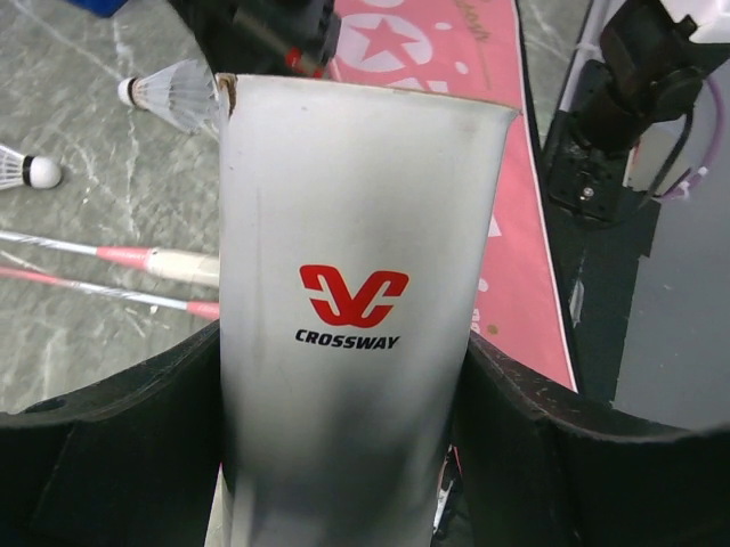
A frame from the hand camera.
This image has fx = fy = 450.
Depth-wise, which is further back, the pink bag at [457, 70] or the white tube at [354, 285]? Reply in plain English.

The pink bag is further.

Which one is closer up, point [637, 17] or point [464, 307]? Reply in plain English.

Point [464, 307] is nearer.

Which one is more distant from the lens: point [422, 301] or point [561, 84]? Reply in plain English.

I'd go with point [561, 84].

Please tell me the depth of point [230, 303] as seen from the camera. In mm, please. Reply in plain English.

The depth is 96 mm.

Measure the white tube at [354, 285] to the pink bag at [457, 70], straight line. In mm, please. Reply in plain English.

Best guess: 442 mm.

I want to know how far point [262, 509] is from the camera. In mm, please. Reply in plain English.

It's about 104 mm away.

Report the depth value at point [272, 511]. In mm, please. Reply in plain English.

About 102 mm.

